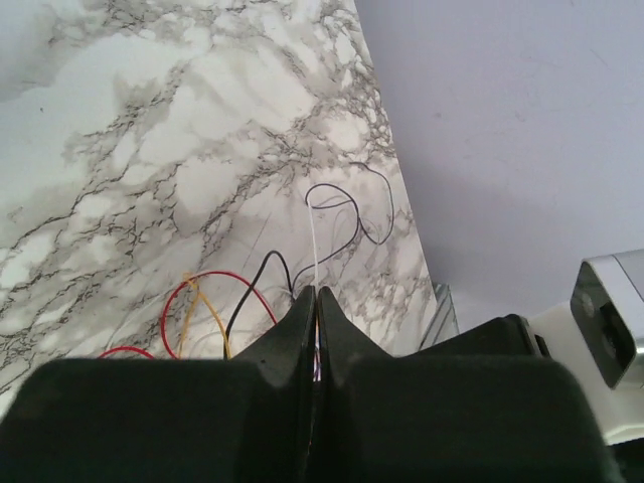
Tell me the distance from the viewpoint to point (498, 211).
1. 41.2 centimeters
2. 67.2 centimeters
2.
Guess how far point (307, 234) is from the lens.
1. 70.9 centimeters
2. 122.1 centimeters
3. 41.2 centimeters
3.
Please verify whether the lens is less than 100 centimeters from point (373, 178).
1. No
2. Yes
2.
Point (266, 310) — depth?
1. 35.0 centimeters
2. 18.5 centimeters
1.
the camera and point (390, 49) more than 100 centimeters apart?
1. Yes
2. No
2.
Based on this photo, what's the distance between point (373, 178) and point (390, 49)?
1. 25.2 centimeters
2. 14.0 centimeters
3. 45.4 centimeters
1.
